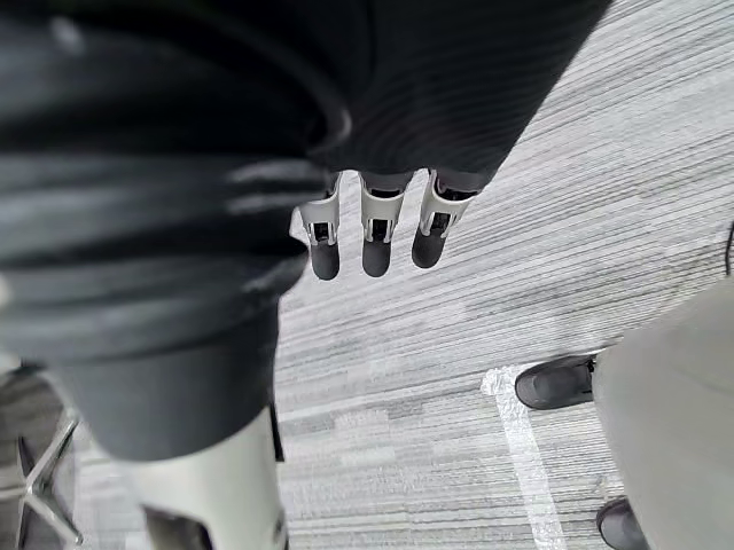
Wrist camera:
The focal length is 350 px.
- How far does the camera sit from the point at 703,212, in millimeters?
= 459
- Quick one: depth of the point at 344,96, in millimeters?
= 50
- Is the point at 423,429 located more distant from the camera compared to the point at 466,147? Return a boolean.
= True
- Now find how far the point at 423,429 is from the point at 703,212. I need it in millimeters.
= 502
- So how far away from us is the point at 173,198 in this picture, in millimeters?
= 43
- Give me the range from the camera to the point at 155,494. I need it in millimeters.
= 58
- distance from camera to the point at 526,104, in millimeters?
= 64
